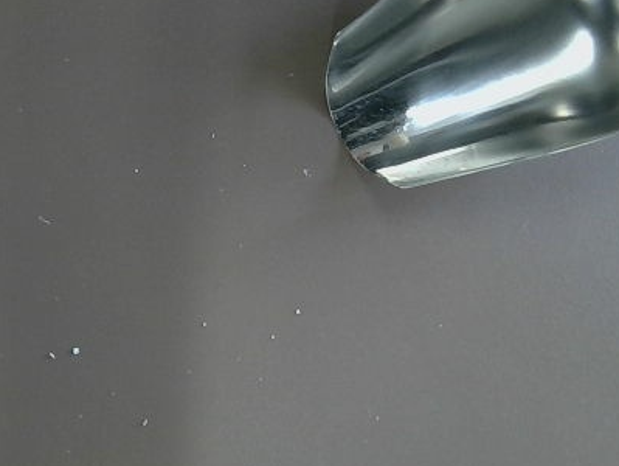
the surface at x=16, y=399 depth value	33 cm.
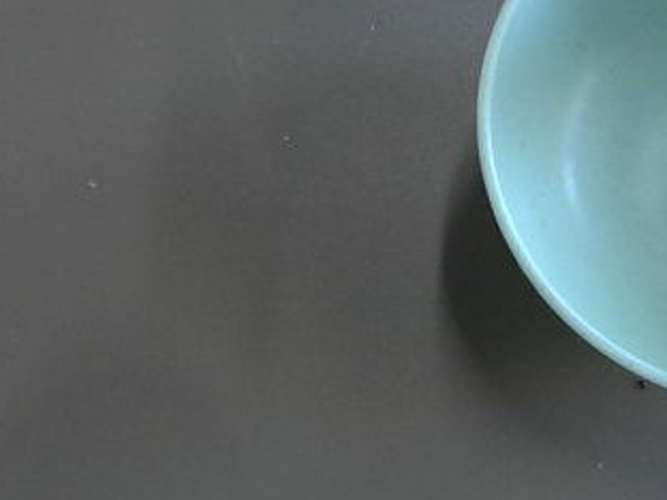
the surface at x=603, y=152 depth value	28 cm.
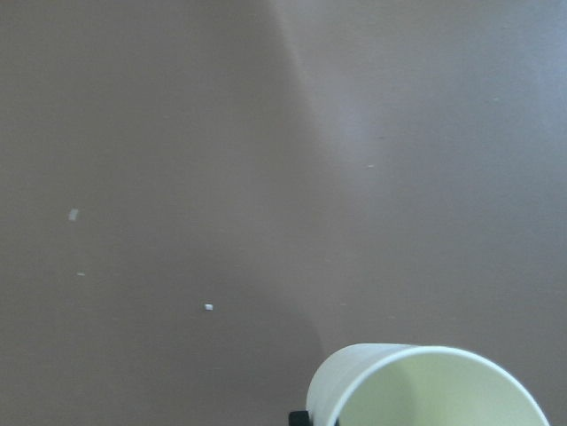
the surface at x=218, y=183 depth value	26 cm.
